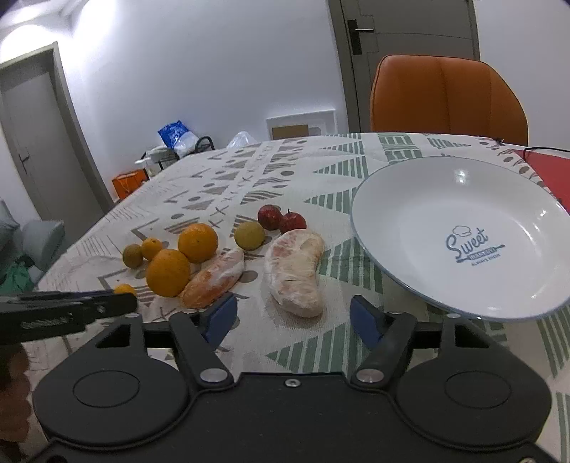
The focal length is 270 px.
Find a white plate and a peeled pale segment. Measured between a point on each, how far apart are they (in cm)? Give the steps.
White plate: at (467, 233), depth ≈ 19.7 cm
Peeled pale segment: at (291, 258), depth ≈ 20.5 cm
Difference in the image plane ≈ 15.6 cm
Depth difference = 20.5 - 19.7 = 0.8 cm
Distance = sqrt(difference in the image plane^2 + depth difference^2) = sqrt(15.6^2 + 0.8^2) = 15.6 cm
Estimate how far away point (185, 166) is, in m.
0.517
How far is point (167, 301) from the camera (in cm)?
21.1
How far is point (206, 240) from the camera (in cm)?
22.9
